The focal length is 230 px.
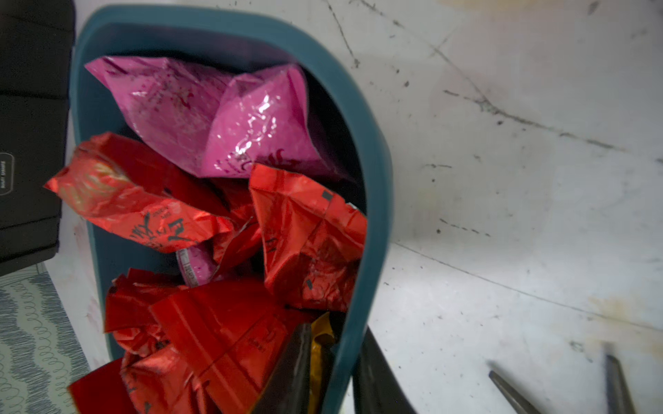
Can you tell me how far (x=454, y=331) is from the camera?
122mm

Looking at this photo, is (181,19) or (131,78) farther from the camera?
(131,78)

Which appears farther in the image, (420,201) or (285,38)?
(420,201)

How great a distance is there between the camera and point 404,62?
10.8 cm

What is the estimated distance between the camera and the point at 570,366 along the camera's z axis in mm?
101

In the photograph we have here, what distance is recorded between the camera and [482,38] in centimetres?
9.4

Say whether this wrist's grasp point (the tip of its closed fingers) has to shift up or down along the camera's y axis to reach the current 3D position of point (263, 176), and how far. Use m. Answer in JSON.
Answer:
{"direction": "up", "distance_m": 0.061}

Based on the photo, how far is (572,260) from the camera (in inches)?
3.73

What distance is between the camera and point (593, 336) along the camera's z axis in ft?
0.317

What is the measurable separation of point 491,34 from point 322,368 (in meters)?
0.137

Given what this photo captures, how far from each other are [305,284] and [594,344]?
4.86 inches

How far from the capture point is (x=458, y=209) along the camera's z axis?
0.109 m

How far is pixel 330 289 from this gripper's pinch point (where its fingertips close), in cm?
1.7

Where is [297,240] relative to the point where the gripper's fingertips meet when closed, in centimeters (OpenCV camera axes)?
(-1.3, -3.6, 0.2)

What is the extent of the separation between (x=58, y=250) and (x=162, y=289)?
1.465 ft

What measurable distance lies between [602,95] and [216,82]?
15.2cm

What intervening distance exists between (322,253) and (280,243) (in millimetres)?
18

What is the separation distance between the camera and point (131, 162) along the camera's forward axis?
9.9 centimetres

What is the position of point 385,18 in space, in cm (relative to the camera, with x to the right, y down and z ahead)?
(2.7, -8.0, 10.8)

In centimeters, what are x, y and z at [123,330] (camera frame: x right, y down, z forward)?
(-9.2, 5.3, 10.4)

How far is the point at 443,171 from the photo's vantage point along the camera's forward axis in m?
0.109

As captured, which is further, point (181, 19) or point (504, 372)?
point (504, 372)

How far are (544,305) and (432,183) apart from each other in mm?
69

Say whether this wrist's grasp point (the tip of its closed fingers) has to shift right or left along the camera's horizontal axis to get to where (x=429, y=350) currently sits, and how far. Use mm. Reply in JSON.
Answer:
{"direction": "right", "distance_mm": 56}

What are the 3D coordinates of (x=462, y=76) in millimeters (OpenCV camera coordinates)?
(57, -50, 99)
